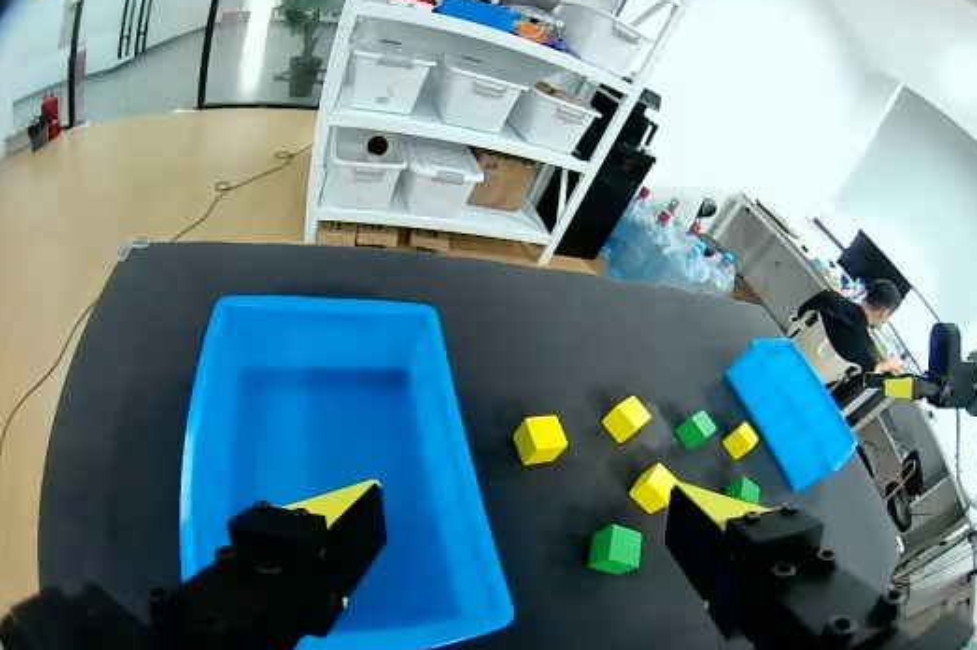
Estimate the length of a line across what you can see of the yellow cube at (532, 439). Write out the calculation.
Physical span ≈ 4.0 cm
Endpoints: (516, 442), (564, 436)
Apparent span = √((564 - 516)² + (442 - 436)²) = 48 px
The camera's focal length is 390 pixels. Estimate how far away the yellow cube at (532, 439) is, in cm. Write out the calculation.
Depth = focal length · physical span / apparent span = 390 · 4.0 / 48 = 32.5 cm
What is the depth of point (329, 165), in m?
1.282
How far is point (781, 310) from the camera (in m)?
2.690
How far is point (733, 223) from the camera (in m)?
2.940
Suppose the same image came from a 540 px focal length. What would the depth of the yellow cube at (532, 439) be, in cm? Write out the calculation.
Depth = focal length · physical span / apparent span = 540 · 4.0 / 48 = 45.0 cm
